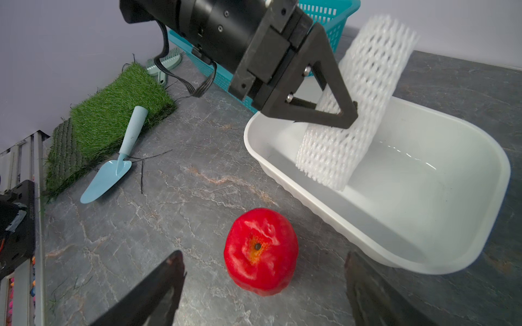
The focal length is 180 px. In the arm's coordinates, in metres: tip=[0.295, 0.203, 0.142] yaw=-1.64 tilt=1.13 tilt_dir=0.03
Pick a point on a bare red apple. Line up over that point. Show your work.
Bare red apple: at (261, 251)
Spot straight below the gripper: (280, 279)
Gap right in the picture ~ -0.014 m
Gap up in the picture ~ 0.018 m
Picture right, in the arm's axes = (cos(yaw), sin(yaw)) = (cos(-1.64), sin(-1.64)) = (-0.069, -0.998)
Picture up, in the arm's axes = (-sin(yaw), cos(yaw)) = (0.998, -0.069)
Move = gap right * picture right + gap up * picture up = -0.014 * (-0.069, -0.998) + 0.018 * (0.998, -0.069) = (0.019, 0.013) m
Goal = tip + move = (0.295, 0.203) + (0.019, 0.013) = (0.314, 0.216) m
Distance to move = sqrt(0.019**2 + 0.013**2) = 0.023 m
Lined up before the move (within 0.02 m)? 0.023 >= 0.02, so no
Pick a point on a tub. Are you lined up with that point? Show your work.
Tub: at (409, 197)
Spot straight below the gripper: (280, 279)
Gap right in the picture ~ 0.148 m
Gap up in the picture ~ 0.079 m
Picture right, in the arm's axes = (cos(yaw), sin(yaw)) = (cos(-1.64), sin(-1.64)) = (-0.069, -0.998)
Picture up, in the arm's axes = (-sin(yaw), cos(yaw)) = (0.998, -0.069)
Move = gap right * picture right + gap up * picture up = 0.148 * (-0.069, -0.998) + 0.079 * (0.998, -0.069) = (0.069, -0.153) m
Goal = tip + move = (0.295, 0.203) + (0.069, -0.153) = (0.364, 0.050) m
Distance to move = sqrt(0.069**2 + (-0.153)**2) = 0.168 m
Lined up (within 0.02 m)? 0.168 >= 0.02, so no
